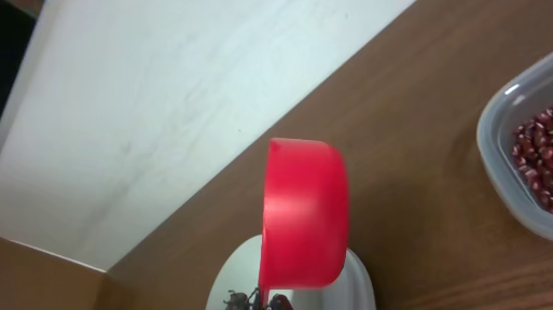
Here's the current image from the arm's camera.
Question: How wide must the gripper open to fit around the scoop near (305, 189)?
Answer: about 2.4 centimeters

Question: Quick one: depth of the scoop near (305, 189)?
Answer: about 9.5 centimeters

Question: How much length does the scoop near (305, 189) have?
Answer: about 4.4 centimeters

